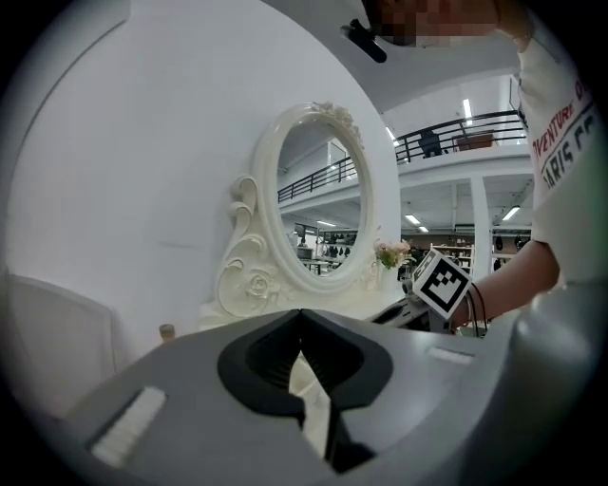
Say the depth of the spot at (x=240, y=127). Measure in centimetres.
Answer: 30.0
Could you tell me how far apart the spot at (x=196, y=140) and the spot at (x=231, y=321) really are, in centimetres?
Answer: 41.6
How far from the camera would you say the spot at (x=191, y=283) is, in centimetres?
Answer: 25.8
Looking at this photo, what's the depth of the spot at (x=196, y=140), in centimetres?
Answer: 24.5
Please compute the straight-line distance between the spot at (x=240, y=127) and the spot at (x=176, y=210). Measure in centimetres.
Answer: 26.0
Is the spot at (x=331, y=151) or is the spot at (x=231, y=321) the farther one from the camera?
Answer: spot at (x=331, y=151)
how much farther is the spot at (x=406, y=186) compared to the spot at (x=176, y=210)
Measure in centimetres.
Answer: 229.1
Judging from the image, how far is the spot at (x=406, y=186) from the spot at (x=331, y=151), in centimetres?
Answer: 302.4
